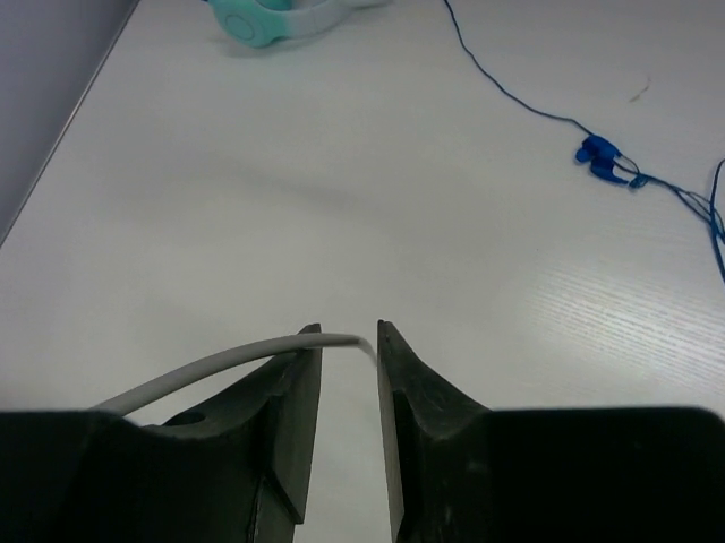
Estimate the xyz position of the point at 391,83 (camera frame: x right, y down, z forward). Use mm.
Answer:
(26, -191, 443)

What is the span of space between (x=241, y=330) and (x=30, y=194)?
15.67 inches

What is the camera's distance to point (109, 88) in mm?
586

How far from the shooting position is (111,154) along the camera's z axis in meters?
0.547

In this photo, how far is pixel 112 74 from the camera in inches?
23.33

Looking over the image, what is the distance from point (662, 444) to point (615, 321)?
0.331 meters

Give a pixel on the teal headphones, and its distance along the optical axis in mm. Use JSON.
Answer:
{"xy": [265, 17], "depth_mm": 462}

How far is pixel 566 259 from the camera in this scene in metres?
0.343

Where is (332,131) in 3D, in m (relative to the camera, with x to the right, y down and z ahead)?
(-0.032, -0.144, 0.449)

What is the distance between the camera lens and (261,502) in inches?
2.73

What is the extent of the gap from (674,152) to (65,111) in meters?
0.756

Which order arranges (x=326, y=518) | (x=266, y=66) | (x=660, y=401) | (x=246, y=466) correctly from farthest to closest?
(x=266, y=66)
(x=326, y=518)
(x=660, y=401)
(x=246, y=466)

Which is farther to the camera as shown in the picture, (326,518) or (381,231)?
(381,231)

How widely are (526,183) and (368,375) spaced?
0.673ft

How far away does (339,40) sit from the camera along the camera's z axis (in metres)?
0.481

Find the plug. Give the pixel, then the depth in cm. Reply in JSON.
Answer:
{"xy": [600, 152], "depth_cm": 34.9}

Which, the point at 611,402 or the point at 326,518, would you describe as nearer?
the point at 611,402

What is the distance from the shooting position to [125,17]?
0.655 metres

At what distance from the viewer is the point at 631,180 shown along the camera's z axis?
13.52 inches
